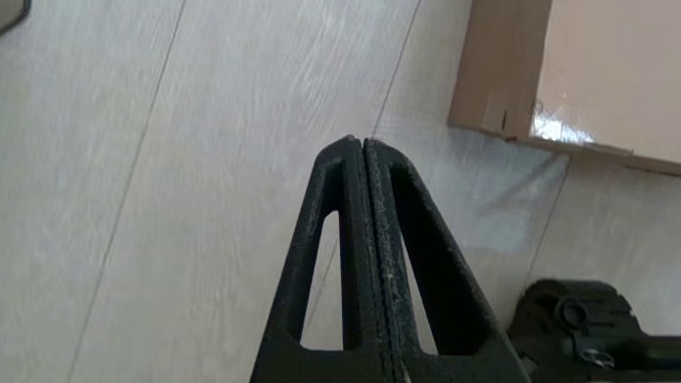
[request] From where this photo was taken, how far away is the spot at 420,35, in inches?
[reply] From the lens, the spot at 420,35 is about 23.6 in away.
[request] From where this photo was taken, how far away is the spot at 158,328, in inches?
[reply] From the lens, the spot at 158,328 is about 24.6 in away.
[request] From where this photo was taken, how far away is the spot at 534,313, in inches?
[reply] From the lens, the spot at 534,313 is about 24.3 in away.
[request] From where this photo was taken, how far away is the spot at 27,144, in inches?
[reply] From the lens, the spot at 27,144 is about 22.9 in away.
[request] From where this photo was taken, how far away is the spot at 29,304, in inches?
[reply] From the lens, the spot at 29,304 is about 24.3 in away.
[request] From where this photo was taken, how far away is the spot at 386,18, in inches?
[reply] From the lens, the spot at 386,18 is about 23.3 in away.
